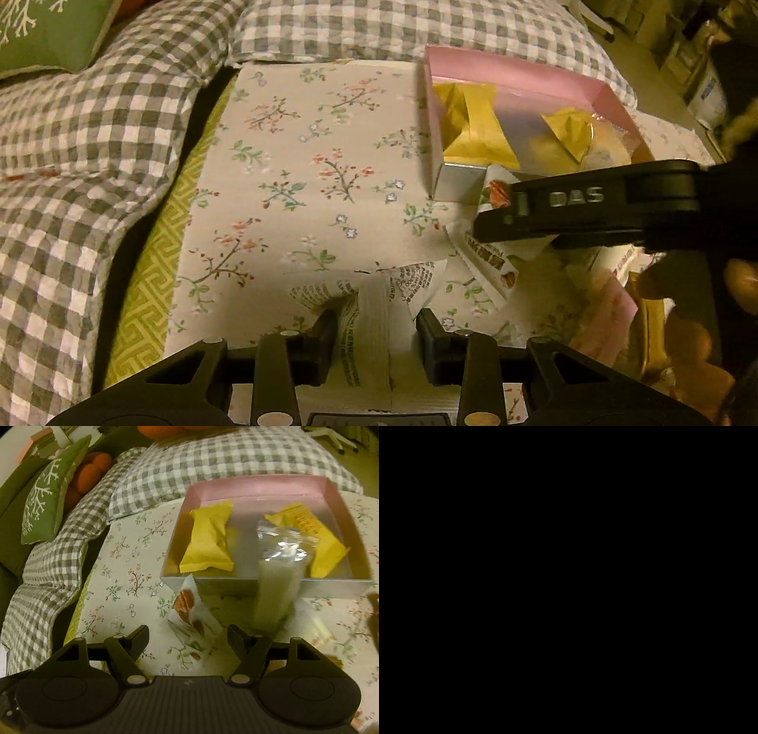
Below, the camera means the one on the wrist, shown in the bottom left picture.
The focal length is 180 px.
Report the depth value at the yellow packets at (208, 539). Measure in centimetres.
21.0
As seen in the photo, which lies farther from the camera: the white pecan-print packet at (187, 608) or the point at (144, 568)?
point at (144, 568)
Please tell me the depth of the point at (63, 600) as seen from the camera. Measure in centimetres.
30.3
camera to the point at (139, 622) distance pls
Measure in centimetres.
24.7
